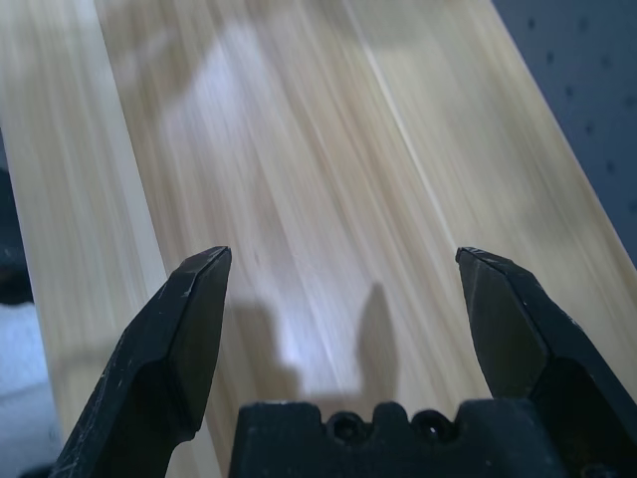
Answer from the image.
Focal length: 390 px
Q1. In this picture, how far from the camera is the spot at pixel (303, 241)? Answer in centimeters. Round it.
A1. 19 cm

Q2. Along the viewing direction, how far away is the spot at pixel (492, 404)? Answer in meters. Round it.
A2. 0.06 m

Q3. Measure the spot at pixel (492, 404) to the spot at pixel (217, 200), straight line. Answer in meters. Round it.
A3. 0.15 m

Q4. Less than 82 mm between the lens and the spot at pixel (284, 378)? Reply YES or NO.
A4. NO

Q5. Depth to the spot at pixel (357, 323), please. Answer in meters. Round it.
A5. 0.18 m

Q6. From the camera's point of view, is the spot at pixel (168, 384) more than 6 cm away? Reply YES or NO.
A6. YES

